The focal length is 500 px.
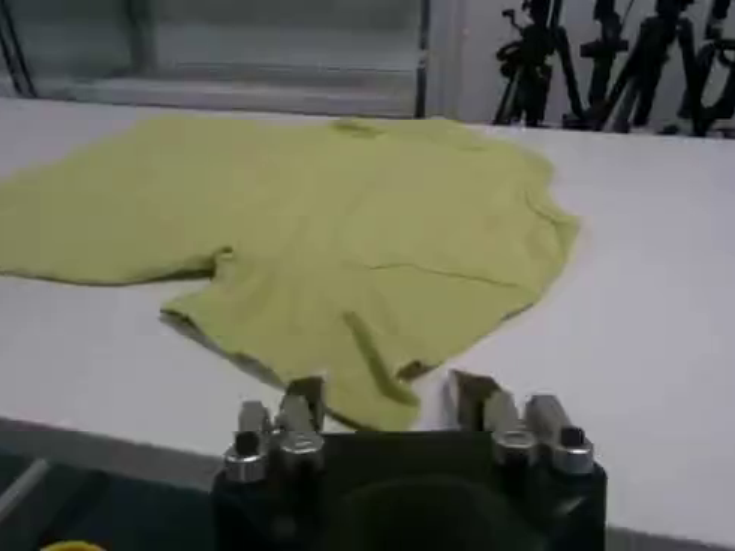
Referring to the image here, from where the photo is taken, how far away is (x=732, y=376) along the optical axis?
9.52 inches

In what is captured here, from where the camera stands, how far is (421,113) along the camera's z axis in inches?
40.34

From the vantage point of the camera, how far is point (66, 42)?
1.324 meters

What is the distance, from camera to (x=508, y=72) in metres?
1.119

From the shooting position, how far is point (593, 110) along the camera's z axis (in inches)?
45.65

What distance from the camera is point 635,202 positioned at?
44.6cm

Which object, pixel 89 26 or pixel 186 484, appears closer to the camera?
pixel 186 484

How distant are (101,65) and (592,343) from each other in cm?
158.4

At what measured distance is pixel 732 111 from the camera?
1.256 metres

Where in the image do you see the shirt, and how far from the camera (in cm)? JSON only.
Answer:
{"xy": [333, 226], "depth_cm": 39.3}

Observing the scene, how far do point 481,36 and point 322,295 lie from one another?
141.4 centimetres

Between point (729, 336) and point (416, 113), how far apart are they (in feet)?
2.793

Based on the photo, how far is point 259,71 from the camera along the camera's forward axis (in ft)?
4.671

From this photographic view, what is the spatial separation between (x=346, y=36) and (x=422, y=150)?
1.027 metres

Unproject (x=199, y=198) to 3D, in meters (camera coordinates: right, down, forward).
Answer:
(-0.149, -0.068, 0.446)

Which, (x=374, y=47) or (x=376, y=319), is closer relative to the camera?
(x=376, y=319)

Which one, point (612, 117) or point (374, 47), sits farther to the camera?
point (374, 47)

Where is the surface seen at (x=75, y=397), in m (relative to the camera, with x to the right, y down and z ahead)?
(-0.136, 0.057, 0.233)
